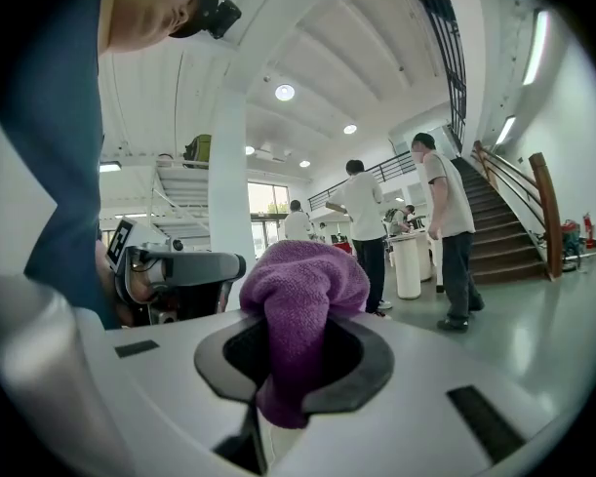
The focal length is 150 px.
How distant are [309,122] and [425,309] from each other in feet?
21.506

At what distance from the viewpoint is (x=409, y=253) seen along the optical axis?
4.756 ft

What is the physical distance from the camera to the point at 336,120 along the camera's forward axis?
484.7cm

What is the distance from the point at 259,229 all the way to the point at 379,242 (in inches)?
245.76

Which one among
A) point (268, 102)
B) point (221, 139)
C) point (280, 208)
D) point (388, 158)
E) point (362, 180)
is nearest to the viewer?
point (221, 139)

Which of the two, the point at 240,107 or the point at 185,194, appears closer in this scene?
the point at 240,107

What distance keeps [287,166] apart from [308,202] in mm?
2395

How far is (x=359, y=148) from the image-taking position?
19.238 ft

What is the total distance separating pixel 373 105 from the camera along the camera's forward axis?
13.536ft

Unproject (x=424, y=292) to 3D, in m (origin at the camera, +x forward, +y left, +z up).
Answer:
(1.470, -1.600, -0.700)

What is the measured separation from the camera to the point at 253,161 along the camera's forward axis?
613.0 cm

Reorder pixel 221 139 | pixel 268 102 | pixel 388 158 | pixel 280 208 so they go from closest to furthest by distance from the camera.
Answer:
1. pixel 221 139
2. pixel 268 102
3. pixel 388 158
4. pixel 280 208

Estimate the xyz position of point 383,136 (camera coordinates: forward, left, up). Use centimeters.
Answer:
(497.7, -370.4, 439.4)

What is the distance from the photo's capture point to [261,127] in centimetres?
469.1

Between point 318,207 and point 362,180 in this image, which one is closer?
point 362,180

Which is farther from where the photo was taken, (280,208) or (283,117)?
(280,208)

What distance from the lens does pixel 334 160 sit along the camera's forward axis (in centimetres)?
694.0

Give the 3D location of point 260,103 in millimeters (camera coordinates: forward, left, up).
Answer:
(3664, 1231, 4360)

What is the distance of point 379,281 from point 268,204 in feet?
22.173

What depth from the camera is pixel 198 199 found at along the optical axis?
1.549m

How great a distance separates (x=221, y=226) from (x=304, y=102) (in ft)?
18.062

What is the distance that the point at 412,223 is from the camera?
10.259 feet

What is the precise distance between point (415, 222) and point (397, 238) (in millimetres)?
2394
